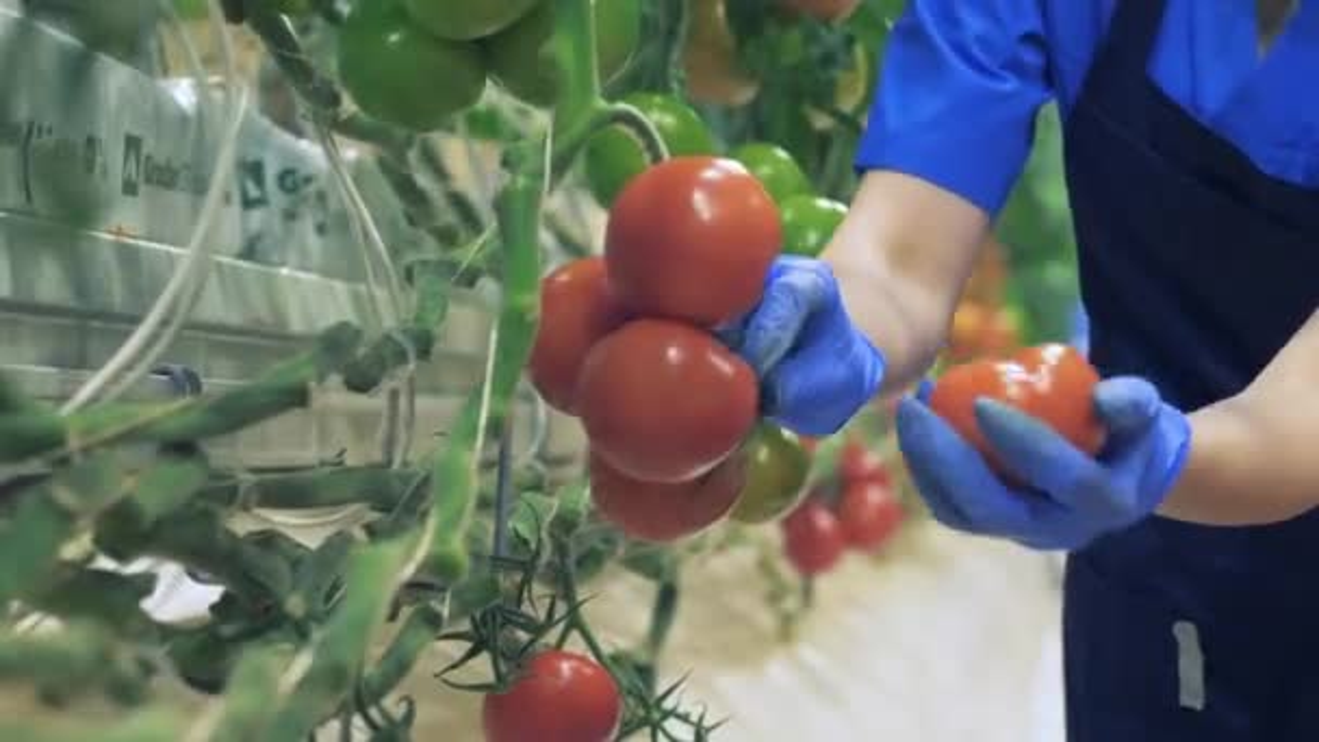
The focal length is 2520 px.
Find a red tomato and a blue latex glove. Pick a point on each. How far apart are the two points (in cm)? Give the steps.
Red tomato: at (664, 400), depth ~ 103.7 cm
Blue latex glove: at (1048, 467), depth ~ 103.0 cm
Difference across the image ~ 15.9 cm
Depth difference = 103.7 - 103.0 = 0.7 cm
Total distance = sqrt(difference across the image**2 + depth difference**2) = sqrt(15.9**2 + 0.7**2) = 15.9 cm
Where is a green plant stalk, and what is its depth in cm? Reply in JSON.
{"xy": [504, 361], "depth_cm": 100.9}
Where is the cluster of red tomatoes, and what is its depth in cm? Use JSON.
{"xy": [664, 343], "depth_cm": 104.5}
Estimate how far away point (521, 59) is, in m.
1.167
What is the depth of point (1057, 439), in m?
1.027
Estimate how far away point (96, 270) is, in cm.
127.4
